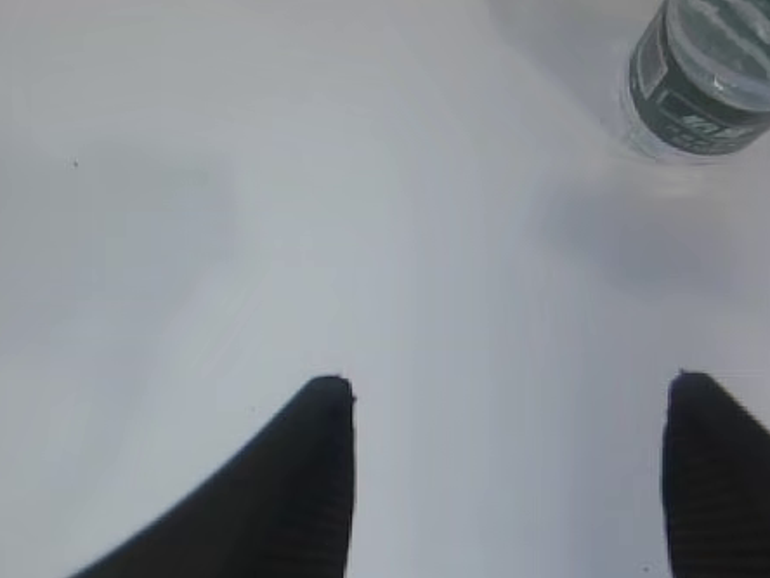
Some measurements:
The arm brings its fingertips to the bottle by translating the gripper 7.0 cm to the right, 3.4 cm up and 14.2 cm forward.
